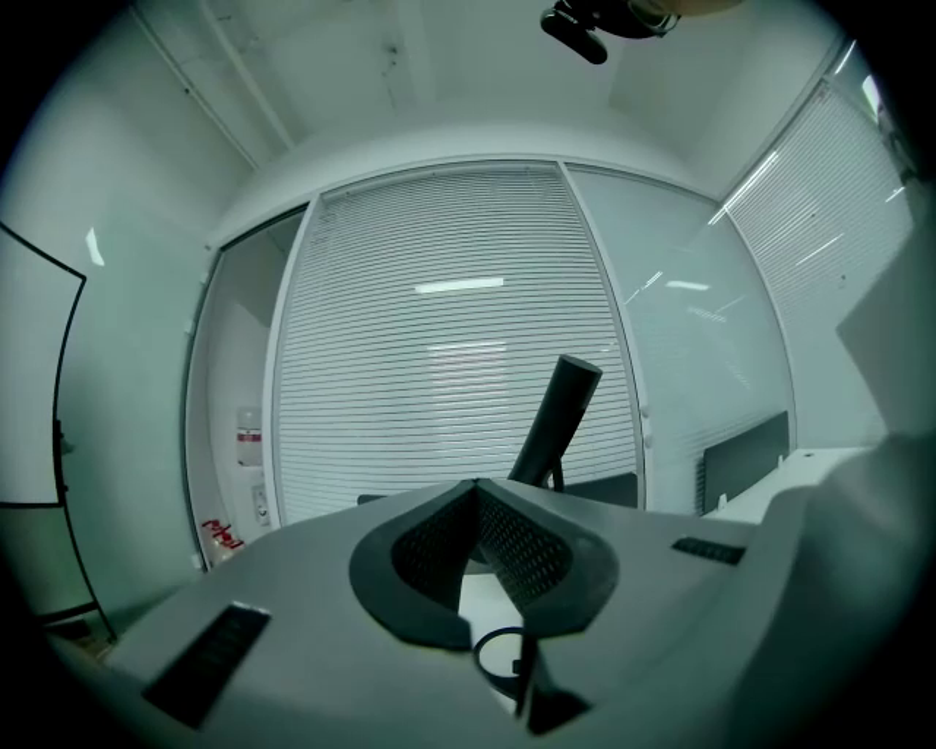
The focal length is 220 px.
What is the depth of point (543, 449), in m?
0.223
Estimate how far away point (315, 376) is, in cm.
64.5
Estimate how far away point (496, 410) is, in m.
0.607
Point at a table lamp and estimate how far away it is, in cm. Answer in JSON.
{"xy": [556, 417], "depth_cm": 21.0}
